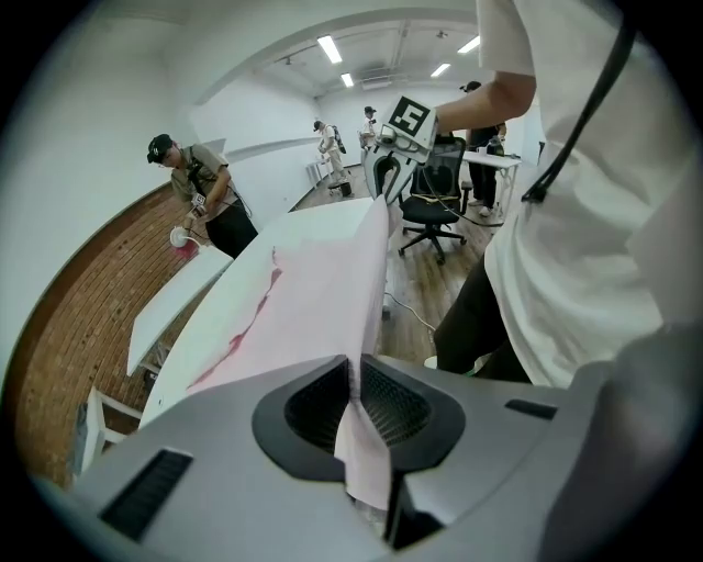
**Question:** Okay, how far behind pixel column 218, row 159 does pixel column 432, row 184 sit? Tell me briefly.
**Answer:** Something like 0.53 m.

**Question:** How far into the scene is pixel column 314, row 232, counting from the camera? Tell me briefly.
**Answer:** Maybe 0.63 m.

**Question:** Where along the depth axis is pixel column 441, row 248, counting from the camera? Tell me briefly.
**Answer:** 1.34 m, roughly.

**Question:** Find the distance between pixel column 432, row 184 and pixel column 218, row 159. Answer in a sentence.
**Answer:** It comes to 1.78 m.

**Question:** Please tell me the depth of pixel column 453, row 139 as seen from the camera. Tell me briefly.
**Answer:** About 1.03 m.

